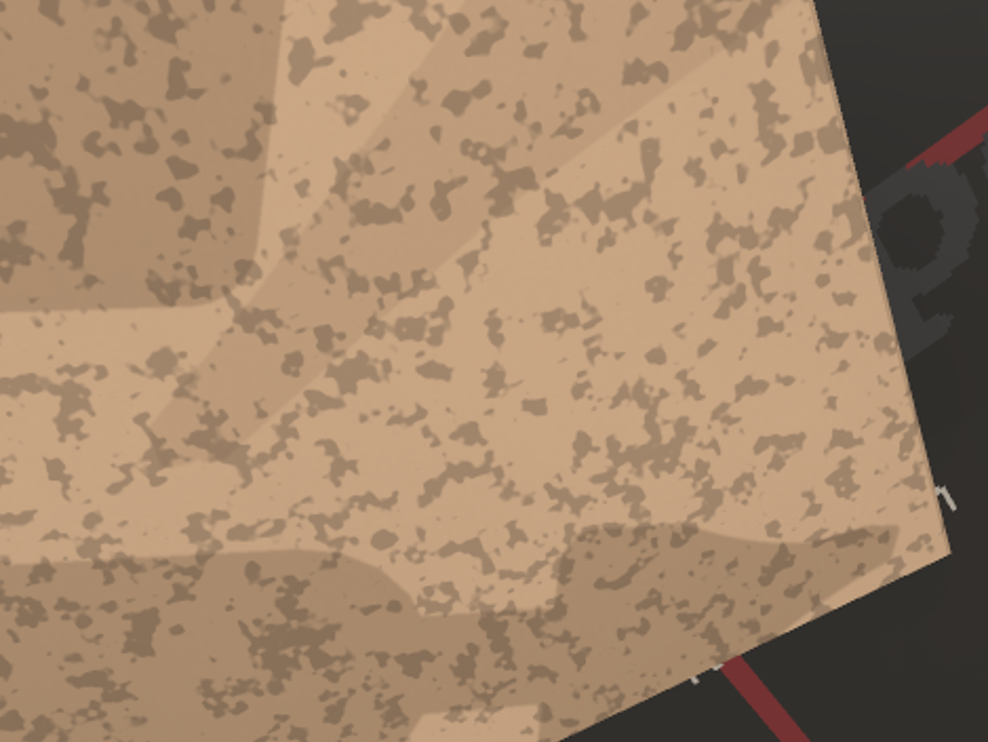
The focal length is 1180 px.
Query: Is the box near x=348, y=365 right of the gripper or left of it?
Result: left
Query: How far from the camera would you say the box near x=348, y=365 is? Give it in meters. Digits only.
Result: 0.121
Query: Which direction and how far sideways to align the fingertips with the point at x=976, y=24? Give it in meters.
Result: right by 0.048
